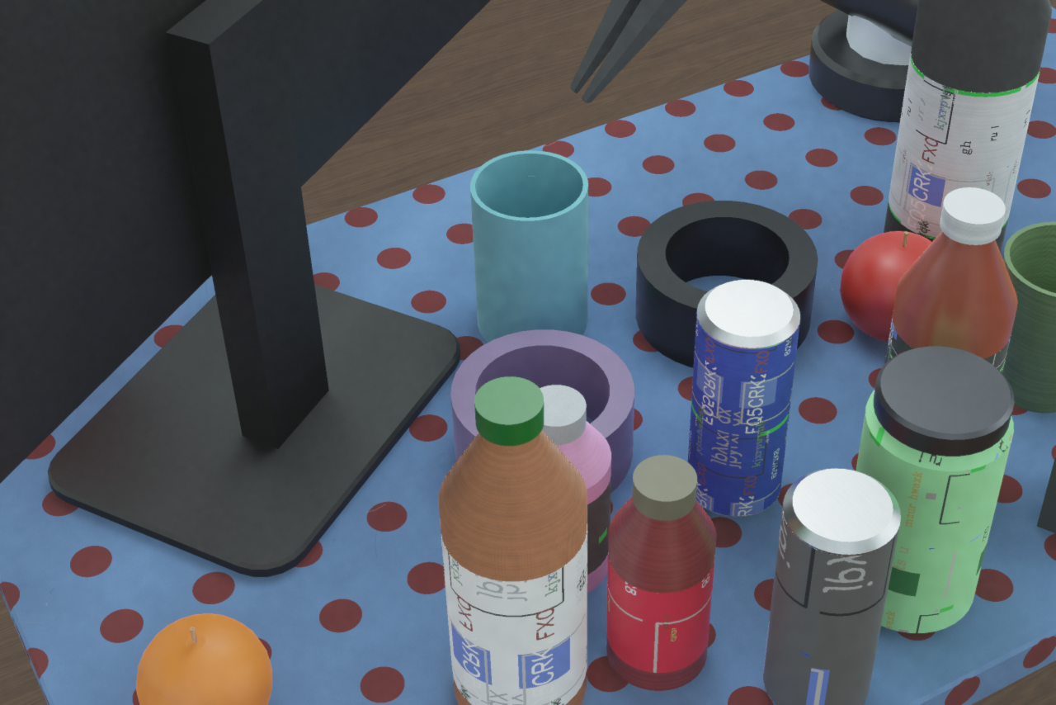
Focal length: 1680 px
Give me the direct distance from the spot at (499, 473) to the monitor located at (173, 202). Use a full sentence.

The distance from the spot at (499, 473) to the monitor located at (173, 202) is 24.1 cm.

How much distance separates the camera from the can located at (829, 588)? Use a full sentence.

As far as I can tell, the can located at (829, 588) is 76.3 cm from the camera.

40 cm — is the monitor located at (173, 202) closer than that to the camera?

no

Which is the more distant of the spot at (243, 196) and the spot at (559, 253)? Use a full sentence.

Given the spot at (243, 196) and the spot at (559, 253), the farther one from the lens is the spot at (559, 253).

